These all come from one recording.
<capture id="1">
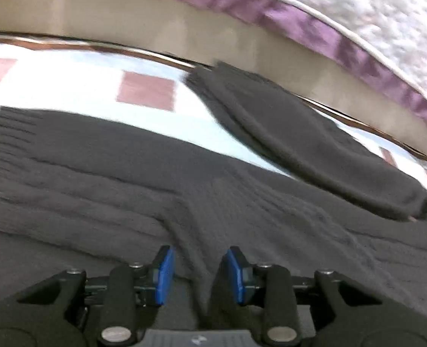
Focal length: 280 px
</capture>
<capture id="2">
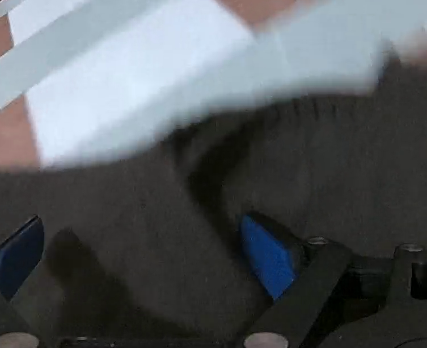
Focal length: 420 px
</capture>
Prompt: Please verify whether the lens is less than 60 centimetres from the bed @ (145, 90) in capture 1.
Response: yes

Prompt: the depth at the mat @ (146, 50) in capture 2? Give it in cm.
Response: 24.0 centimetres

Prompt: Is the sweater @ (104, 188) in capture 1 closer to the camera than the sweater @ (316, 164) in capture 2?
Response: no

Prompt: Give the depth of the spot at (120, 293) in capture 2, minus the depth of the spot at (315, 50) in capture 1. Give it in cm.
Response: -22.6 centimetres

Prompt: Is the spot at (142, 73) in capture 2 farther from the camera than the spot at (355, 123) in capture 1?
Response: no

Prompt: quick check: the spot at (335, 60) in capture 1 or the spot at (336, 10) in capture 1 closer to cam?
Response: the spot at (336, 10) in capture 1

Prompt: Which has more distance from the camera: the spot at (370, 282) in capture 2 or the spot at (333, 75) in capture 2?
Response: the spot at (333, 75) in capture 2

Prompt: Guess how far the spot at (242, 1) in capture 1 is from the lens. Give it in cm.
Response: 31.2 centimetres

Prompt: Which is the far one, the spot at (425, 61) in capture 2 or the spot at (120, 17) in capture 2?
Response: the spot at (120, 17) in capture 2

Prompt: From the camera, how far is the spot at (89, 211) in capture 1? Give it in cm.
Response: 17.9 centimetres

